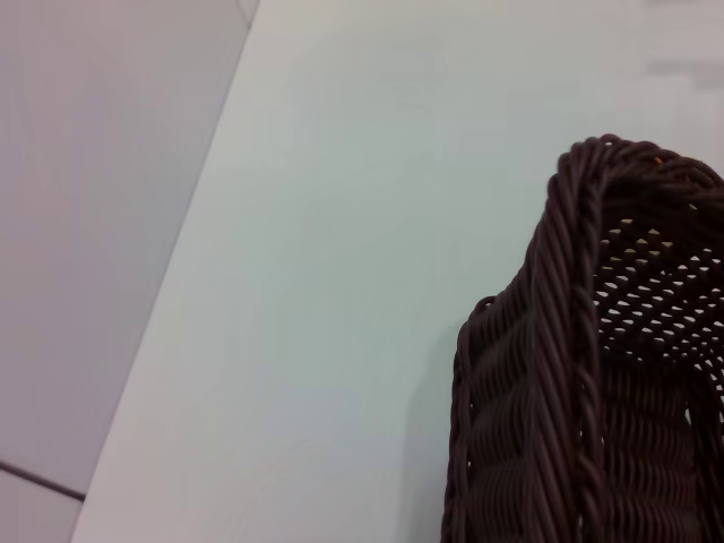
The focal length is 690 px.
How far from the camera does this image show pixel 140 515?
437mm

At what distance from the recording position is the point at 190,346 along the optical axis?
48.6 centimetres

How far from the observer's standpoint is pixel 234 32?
607 millimetres

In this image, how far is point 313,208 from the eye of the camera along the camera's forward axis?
0.528 meters

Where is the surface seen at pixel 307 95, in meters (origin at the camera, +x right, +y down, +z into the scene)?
(-0.040, -0.152, 0.587)

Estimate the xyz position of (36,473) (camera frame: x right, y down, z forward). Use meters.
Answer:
(-0.186, 0.117, 0.408)

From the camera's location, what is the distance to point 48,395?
0.414 meters

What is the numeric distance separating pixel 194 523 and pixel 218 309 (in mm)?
145

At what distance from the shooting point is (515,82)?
0.541 metres

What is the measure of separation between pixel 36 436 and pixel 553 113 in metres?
0.411

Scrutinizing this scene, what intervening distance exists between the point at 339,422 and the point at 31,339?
190 mm

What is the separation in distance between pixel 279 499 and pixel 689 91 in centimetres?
39.1

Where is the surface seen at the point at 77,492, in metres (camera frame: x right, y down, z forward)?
(-0.175, 0.138, 0.440)

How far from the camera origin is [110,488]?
1.484 ft

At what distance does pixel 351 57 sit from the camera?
0.596 meters

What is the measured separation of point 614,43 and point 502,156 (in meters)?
0.122

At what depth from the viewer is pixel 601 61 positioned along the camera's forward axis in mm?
520

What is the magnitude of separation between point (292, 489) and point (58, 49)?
0.295m
